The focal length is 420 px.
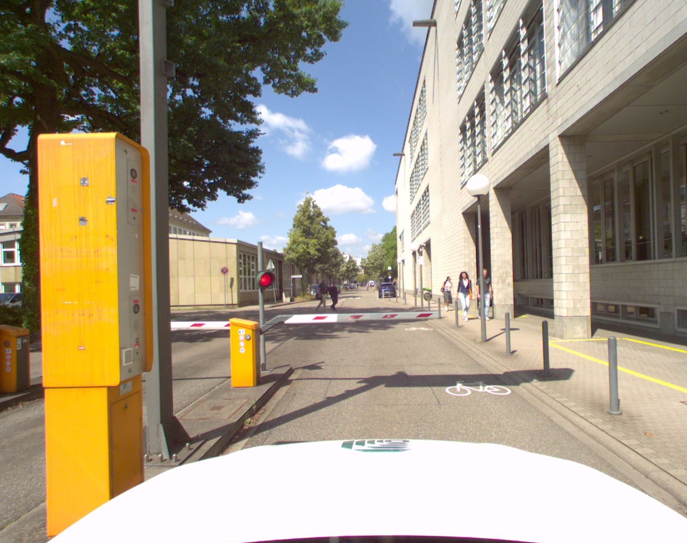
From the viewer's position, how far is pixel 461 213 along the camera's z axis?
20.4 metres

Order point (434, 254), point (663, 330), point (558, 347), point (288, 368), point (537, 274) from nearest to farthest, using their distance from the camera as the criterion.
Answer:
point (288, 368)
point (558, 347)
point (663, 330)
point (537, 274)
point (434, 254)

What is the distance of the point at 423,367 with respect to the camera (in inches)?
283

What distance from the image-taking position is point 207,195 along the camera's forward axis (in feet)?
64.1

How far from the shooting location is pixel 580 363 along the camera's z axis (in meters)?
6.78

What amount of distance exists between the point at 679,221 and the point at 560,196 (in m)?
2.76

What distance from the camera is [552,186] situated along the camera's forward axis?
390 inches

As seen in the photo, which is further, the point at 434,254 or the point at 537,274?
the point at 434,254

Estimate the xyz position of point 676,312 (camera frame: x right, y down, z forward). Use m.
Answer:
(7.79, 0.93, 9.23)

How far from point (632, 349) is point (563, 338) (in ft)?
5.81

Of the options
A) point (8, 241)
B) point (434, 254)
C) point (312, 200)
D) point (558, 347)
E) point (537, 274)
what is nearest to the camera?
point (558, 347)

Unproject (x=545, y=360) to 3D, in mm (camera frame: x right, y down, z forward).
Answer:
(3104, 1346, 6178)

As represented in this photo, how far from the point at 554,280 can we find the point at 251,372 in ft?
25.3

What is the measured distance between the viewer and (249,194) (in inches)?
769

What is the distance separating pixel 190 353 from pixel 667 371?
29.7ft

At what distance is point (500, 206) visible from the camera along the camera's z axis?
1495cm

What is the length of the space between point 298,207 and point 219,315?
24336 millimetres

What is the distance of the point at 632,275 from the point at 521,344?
4585 mm

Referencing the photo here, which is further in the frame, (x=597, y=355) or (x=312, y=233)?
(x=312, y=233)

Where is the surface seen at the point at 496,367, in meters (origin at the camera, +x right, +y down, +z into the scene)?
(2.66, 1.64, 7.00)

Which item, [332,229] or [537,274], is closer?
[537,274]

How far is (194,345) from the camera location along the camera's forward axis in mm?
10848

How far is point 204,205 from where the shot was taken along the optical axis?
784 inches
